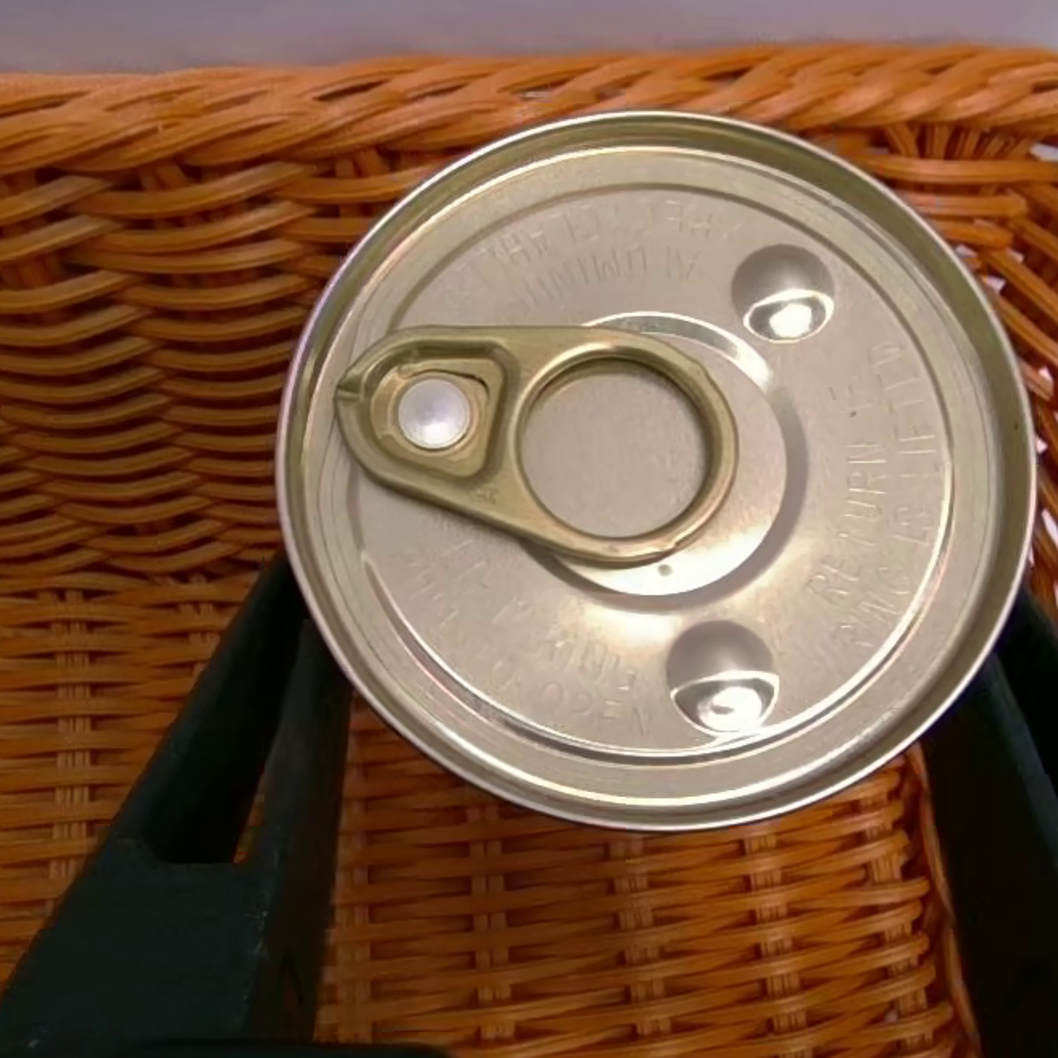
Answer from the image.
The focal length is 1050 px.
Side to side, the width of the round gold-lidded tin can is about 7cm.
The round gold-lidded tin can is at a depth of 10cm.
